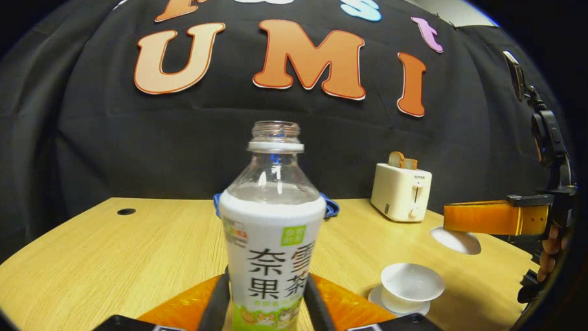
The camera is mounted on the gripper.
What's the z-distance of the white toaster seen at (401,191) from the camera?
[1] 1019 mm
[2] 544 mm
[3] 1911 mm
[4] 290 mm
[2]

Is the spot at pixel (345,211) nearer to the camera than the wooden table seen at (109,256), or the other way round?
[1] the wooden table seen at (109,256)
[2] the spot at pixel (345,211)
[1]

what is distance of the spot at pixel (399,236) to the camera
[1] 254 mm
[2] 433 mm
[2]

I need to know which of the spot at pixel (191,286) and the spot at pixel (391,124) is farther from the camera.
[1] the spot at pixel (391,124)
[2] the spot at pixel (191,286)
[1]

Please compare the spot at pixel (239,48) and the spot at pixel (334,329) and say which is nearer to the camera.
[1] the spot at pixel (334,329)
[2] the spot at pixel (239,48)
[1]

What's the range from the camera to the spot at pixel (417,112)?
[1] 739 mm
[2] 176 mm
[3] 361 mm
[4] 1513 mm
[1]

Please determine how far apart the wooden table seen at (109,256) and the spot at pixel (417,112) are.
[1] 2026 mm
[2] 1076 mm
[2]

